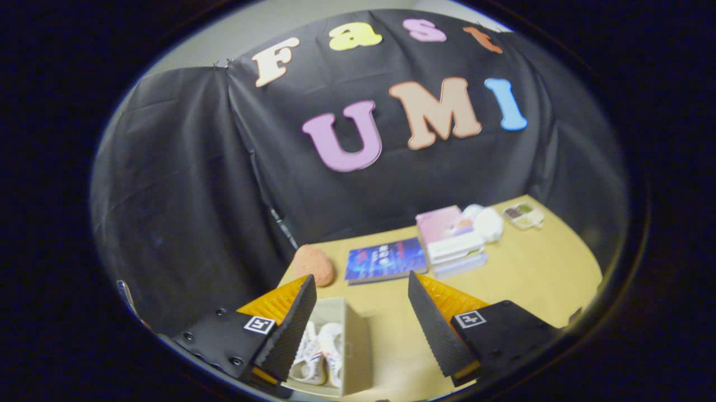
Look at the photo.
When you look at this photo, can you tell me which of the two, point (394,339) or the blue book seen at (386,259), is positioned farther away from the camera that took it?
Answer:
My answer is the blue book seen at (386,259).
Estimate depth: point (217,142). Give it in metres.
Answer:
0.599 metres, roughly.
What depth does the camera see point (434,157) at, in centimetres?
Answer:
It's 69.6 centimetres away.
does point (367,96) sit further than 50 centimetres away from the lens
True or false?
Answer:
True.
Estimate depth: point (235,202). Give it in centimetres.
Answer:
The camera is 69.7 centimetres from point (235,202).
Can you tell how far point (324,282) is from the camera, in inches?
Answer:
It's 21.5 inches away.
